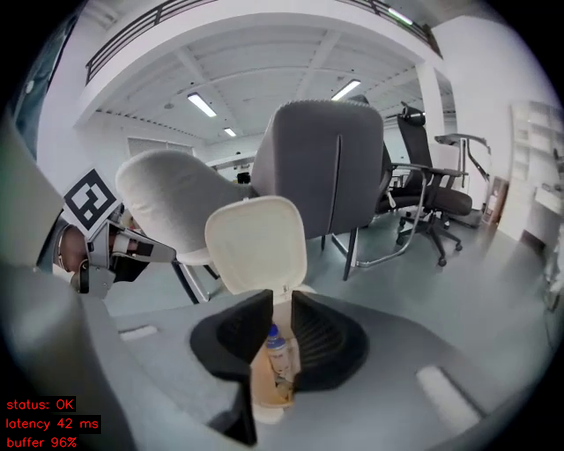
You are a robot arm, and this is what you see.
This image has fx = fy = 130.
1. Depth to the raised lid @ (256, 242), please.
Estimated at 0.256m.
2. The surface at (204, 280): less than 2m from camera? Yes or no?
yes
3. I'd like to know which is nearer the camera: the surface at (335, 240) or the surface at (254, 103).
The surface at (335, 240) sits closer.
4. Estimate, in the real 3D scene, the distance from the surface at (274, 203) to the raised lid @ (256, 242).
Around 0.087m.
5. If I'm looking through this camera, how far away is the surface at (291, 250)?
I'd estimate 0.280m.
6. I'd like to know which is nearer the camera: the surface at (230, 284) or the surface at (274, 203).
The surface at (274, 203), it seems.
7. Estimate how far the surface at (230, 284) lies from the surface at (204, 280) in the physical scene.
It comes to 0.861m.
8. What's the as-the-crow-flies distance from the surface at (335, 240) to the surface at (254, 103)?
My estimate is 4.155m.
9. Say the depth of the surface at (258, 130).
4.756m.
